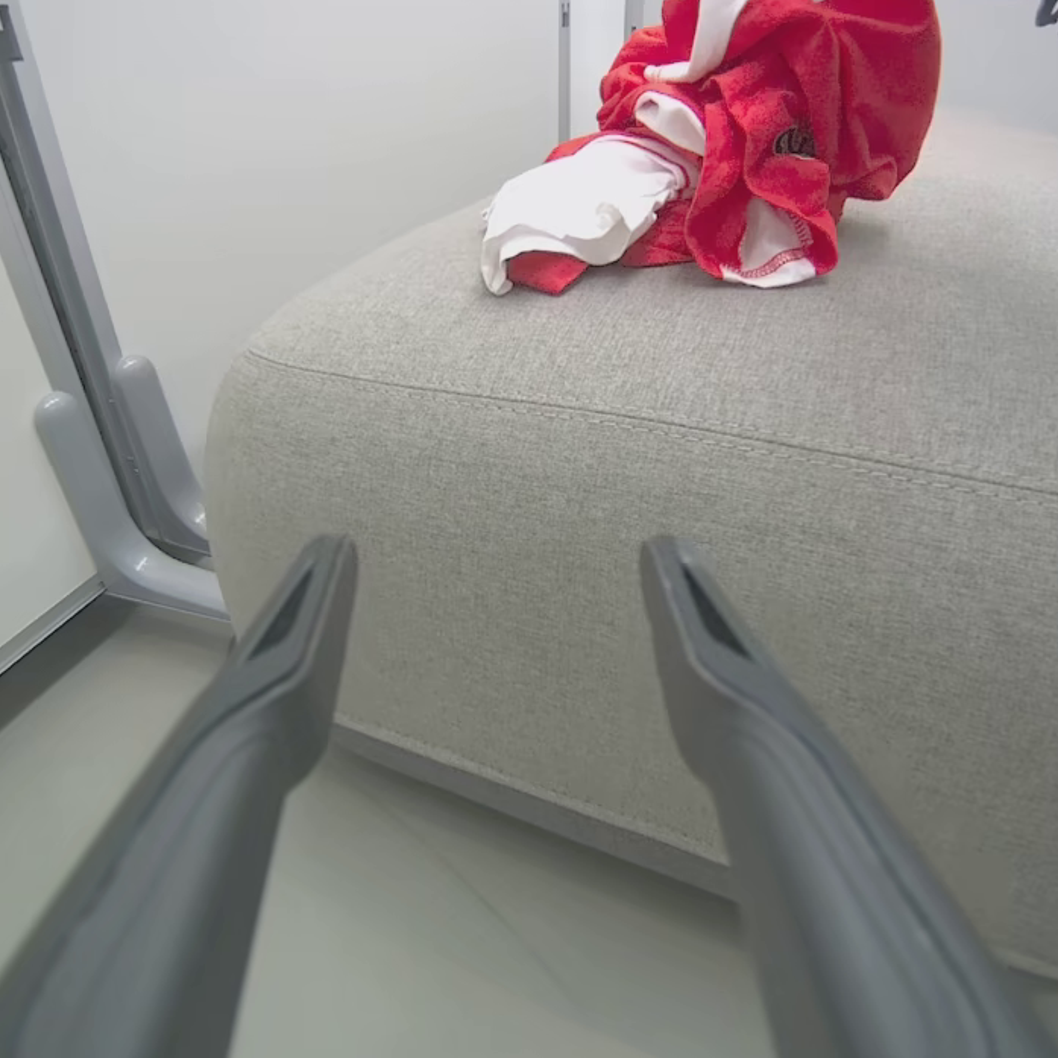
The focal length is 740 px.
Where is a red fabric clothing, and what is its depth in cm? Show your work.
Pixel: (808, 103)
Edges: (603, 129), (926, 129)
Span in pixels = 926 - 603 = 323 px
Actual span ≈ 15.6 cm
Depth = focal length · actual span / span in pixels = 740 · 15.6 / 323 = 35.7 cm
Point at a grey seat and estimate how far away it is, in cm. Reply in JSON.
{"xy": [1031, 486], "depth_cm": 25.2}
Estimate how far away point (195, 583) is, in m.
0.654
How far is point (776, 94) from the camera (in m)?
0.341
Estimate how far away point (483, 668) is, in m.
0.368
